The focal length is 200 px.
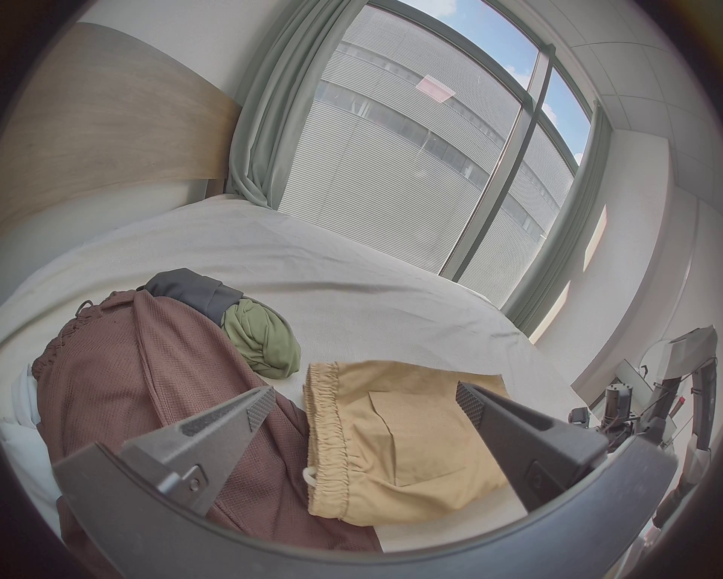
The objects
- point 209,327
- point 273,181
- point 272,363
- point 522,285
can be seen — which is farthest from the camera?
point 522,285

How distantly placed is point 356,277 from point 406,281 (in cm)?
30.6

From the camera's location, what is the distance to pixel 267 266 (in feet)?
1.463

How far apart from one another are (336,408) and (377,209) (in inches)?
47.03

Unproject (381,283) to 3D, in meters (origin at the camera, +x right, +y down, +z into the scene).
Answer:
(0.069, -0.022, 0.669)

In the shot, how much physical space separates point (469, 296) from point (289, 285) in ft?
3.780

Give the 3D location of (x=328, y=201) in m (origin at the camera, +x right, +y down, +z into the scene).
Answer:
(-0.197, -0.531, 1.113)

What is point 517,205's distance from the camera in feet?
3.822

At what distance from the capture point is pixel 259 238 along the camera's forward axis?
0.562 meters

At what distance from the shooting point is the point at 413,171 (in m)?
1.094

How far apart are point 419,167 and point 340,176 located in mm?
500

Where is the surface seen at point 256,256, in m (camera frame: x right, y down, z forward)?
(-0.271, -0.086, 0.464)

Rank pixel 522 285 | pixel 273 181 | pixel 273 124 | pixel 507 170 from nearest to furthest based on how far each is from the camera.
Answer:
pixel 273 124
pixel 273 181
pixel 507 170
pixel 522 285

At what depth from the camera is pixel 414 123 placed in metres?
0.946

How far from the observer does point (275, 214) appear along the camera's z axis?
89.3 cm

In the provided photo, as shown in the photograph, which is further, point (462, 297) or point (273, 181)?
point (462, 297)

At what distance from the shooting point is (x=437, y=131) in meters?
0.980

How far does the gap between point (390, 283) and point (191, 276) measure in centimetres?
59.7

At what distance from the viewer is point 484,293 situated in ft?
4.902

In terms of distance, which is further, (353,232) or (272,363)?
(353,232)

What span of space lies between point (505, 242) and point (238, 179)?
71.81 inches

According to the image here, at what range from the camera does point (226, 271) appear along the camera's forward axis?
351mm

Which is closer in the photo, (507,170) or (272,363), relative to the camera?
(272,363)
